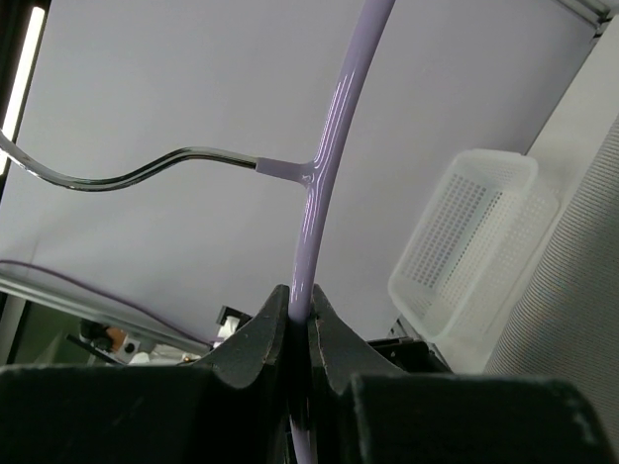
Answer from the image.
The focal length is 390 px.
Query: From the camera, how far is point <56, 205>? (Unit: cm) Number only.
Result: 80.4
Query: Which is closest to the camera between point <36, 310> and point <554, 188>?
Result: point <554, 188>
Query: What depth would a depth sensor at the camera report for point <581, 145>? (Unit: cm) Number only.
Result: 65.7
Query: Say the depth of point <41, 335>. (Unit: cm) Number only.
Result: 386.6
